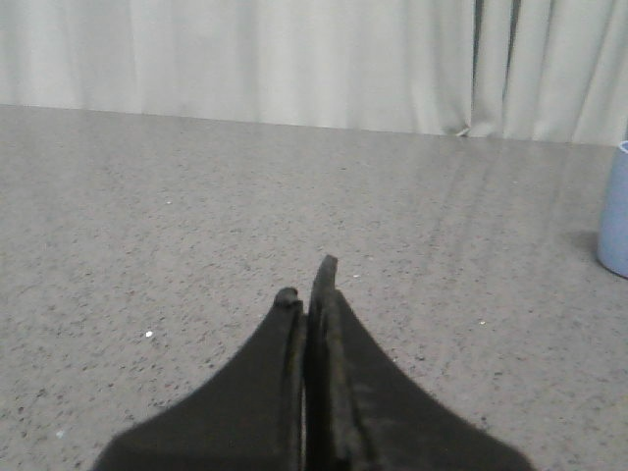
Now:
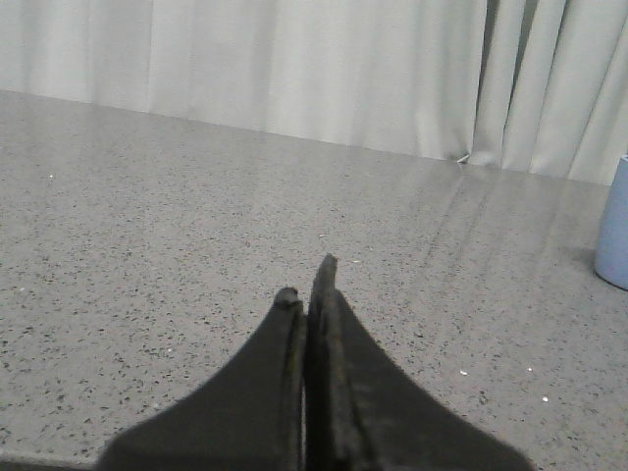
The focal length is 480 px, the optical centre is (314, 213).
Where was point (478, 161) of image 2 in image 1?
[479, 132]
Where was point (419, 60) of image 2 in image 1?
[411, 35]
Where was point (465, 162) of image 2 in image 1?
[465, 135]
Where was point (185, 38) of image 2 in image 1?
[168, 34]
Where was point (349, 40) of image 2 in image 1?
[337, 21]
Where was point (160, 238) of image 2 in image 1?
[158, 272]
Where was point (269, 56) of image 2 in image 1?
[255, 44]
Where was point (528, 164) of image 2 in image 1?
[530, 131]
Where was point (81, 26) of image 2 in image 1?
[61, 31]
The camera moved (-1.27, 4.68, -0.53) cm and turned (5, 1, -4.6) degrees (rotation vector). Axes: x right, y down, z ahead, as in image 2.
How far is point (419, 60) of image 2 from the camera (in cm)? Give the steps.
In image 1: (411, 35)
Lens distortion: small
With the camera's turn undone = (411, 35) rotated by (-5, -1, 4.6) degrees = (412, 89)
Shift in y = 89 − 60 = 29 px
Pixels from centre = 89 − 213 = -124 px
Depth = (focal length × move down − pixels from centre × move ahead) / shift = (480 × 4.68 − (-124) × (-0.53)) / 29 = (2246.4 − 65.72) / 29 = 2180.68 / 29 = 75.2 cm
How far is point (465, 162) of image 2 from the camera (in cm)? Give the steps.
In image 1: (465, 135)
Lens distortion: small
With the camera's turn undone = (465, 135) rotated by (-5, -1, 4.6) degrees = (459, 190)
Shift in y = 190 − 162 = 28 px
Pixels from centre = 190 − 213 = -23 px
Depth = (focal length × move down − pixels from centre × move ahead) / shift = (480 × 4.68 − (-23) × (-0.53)) / 28 = (2246.4 − 12.19) / 28 = 2234.21 / 28 = 79.8 cm
